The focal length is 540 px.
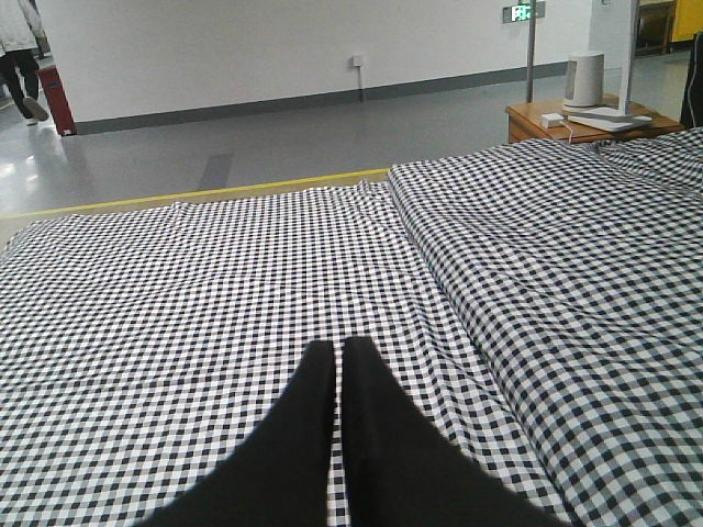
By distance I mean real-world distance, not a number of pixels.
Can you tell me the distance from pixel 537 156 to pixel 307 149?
2.488m

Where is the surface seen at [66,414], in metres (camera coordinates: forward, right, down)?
(0.776, -0.386, 0.247)

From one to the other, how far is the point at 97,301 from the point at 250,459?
43.23 inches

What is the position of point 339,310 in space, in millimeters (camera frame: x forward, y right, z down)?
(949, 1, 123)

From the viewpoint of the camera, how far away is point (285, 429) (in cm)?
8.1

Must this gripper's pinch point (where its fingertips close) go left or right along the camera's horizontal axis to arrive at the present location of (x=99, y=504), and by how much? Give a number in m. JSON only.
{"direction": "left", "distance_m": 0.276}

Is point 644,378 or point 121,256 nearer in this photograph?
point 644,378

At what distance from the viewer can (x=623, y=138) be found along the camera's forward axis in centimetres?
165.2

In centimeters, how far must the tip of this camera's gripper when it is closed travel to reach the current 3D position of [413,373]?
68.6

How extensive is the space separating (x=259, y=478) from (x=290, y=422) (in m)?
0.015

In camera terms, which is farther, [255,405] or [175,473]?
[255,405]

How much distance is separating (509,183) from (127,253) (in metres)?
0.879

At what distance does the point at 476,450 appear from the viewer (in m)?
0.649

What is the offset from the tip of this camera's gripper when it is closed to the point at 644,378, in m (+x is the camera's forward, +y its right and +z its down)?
(0.490, 0.339, 0.124)

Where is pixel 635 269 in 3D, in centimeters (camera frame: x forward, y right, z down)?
(80.4, 43.4, 4.3)

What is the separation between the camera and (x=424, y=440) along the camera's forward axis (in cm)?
7.8

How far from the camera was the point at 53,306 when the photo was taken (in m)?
1.071

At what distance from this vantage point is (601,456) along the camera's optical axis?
0.542 meters

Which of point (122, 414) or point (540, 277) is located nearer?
point (122, 414)

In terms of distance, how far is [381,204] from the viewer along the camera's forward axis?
135.6cm

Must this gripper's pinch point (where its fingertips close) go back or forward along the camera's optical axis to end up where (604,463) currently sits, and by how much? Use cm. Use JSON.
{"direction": "forward", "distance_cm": 41.4}

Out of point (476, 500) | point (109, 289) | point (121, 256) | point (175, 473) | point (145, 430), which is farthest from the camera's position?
point (121, 256)

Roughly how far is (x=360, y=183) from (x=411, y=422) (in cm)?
144.2

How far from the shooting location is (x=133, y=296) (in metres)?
1.069

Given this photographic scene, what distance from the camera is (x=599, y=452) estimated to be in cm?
54.5

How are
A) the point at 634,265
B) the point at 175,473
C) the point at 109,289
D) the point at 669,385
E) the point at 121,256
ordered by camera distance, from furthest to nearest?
the point at 121,256 > the point at 109,289 > the point at 634,265 > the point at 175,473 > the point at 669,385
